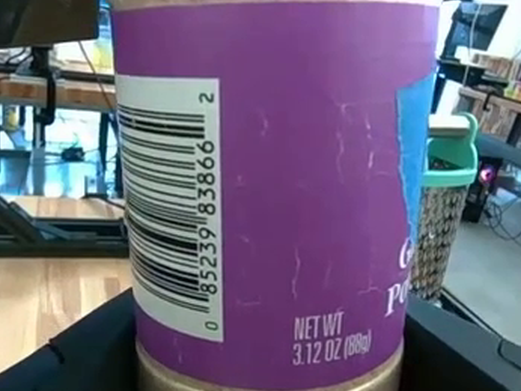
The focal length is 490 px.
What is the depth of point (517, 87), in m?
3.399
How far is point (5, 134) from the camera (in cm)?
282.7
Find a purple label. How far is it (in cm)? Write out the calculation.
Position in the image: (274, 90)
Edge pixels: (275, 3), (275, 390)
Span in pixels = 390 - 3 = 387 px
Real span ≈ 5.0 cm
Depth = focal length × real span / span in pixels = 490 × 5.0 / 387 = 6.3 cm
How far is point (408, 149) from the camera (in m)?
0.067
